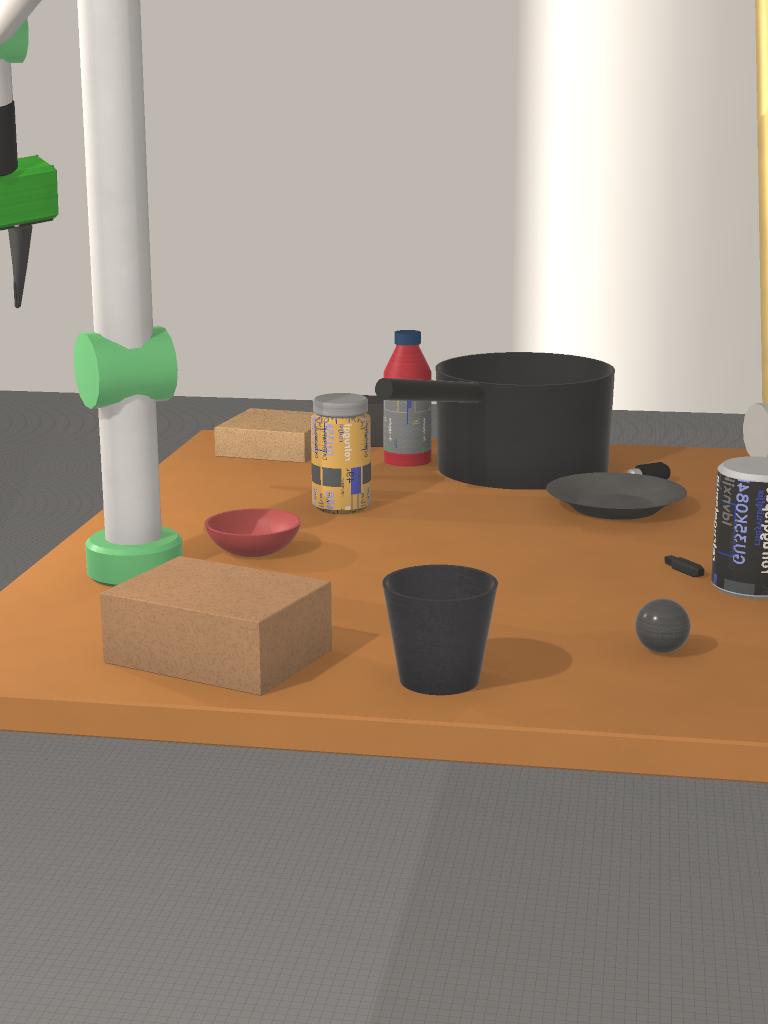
range to the bowl at (253, 524): 1.51 m.
spatial distance the ball at (662, 625) to the box at (217, 624): 0.34 m.
Distance (the bowl at (253, 524), the cup at (439, 628)): 0.43 m.
depth of the ball at (662, 625): 1.20 m.
distance camera to the cup at (439, 628): 1.12 m.
distant one of point (64, 514), point (126, 24): Point (64, 514).
point (658, 426) z-depth: 5.76 m.
